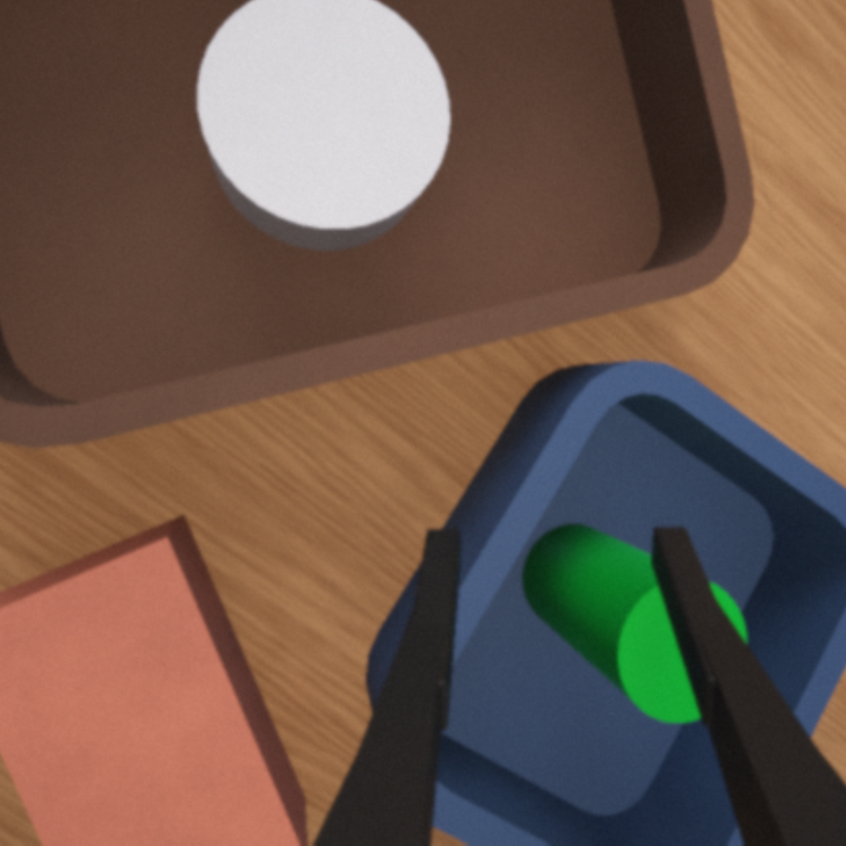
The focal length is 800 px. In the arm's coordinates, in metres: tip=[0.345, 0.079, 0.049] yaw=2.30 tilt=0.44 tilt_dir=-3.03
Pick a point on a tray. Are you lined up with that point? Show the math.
Tray: at (549, 705)
Going straight down, the gripper lands at: (516, 523)
Gap right in the picture ≈ 0.019 m
Gap up in the picture ≈ -0.054 m
Picture right, in the arm's axes = (cos(yaw), sin(yaw)) = (cos(2.30), sin(2.30)) = (-0.666, 0.746)
Picture up, in the arm's axes = (-sin(yaw), cos(yaw)) = (-0.746, -0.666)
Move = gap right × picture right + gap up × picture up = 0.019 × (-0.666, 0.746) + (-0.054) × (-0.746, -0.666) = (0.028, 0.050) m
Target = tip + move = (0.345, 0.079) + (0.028, 0.050) = (0.373, 0.129) m
Length of the move = √(0.028² + 0.050²) = 0.057 m
Lined up (within 0.02 m)? 0.057 ≥ 0.02, so no
